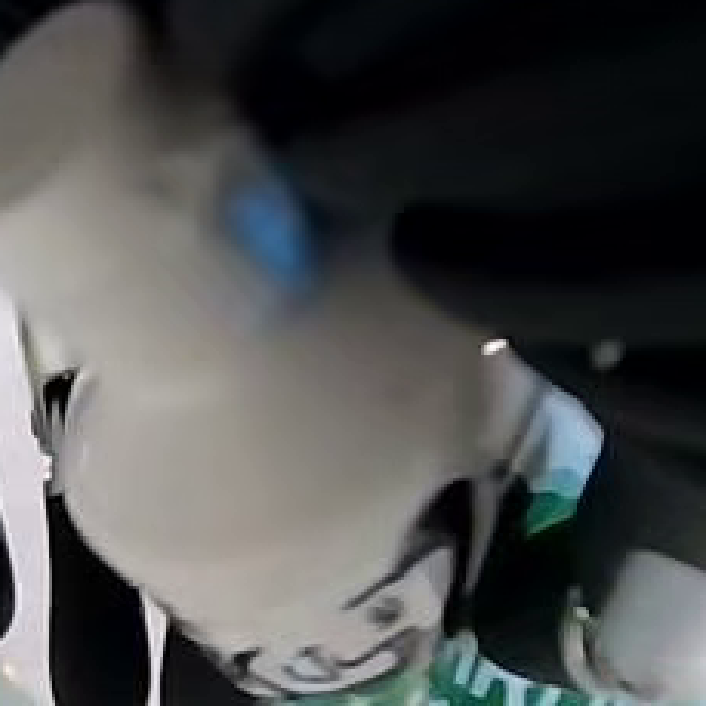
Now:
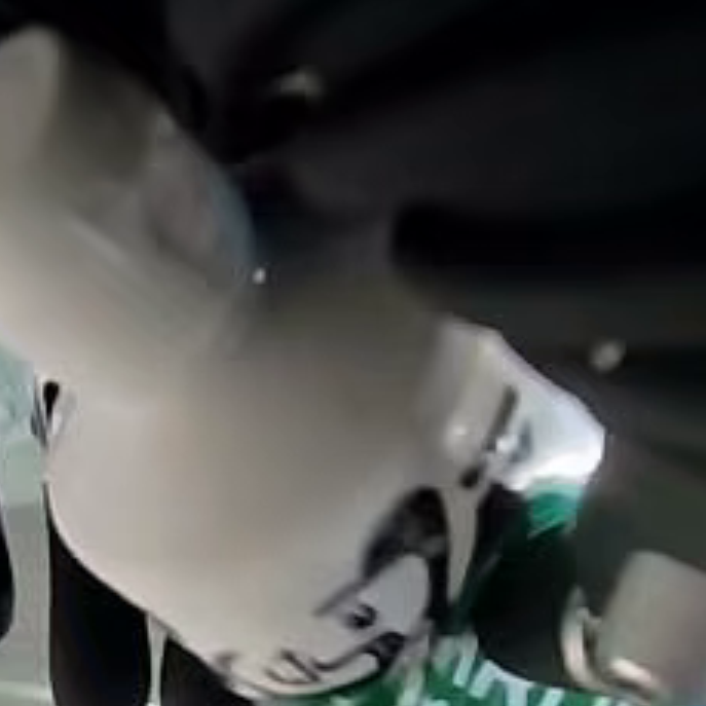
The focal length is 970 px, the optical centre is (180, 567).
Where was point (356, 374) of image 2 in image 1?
moved
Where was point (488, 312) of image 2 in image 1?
on the gripper
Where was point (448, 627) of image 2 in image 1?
on the gripper
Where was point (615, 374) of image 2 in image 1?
on the gripper
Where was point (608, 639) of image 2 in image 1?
on the gripper
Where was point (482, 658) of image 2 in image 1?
on the gripper
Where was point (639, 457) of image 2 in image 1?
on the gripper
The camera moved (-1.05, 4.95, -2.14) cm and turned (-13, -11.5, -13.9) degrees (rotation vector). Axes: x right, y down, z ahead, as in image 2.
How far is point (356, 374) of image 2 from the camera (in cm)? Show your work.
Match in image 1: it moved, so can't triangulate
Depth ≈ 8.4 cm
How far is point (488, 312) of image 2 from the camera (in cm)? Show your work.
Match in image 1: it moves with the camera, so can't triangulate
Depth ≈ 6.4 cm
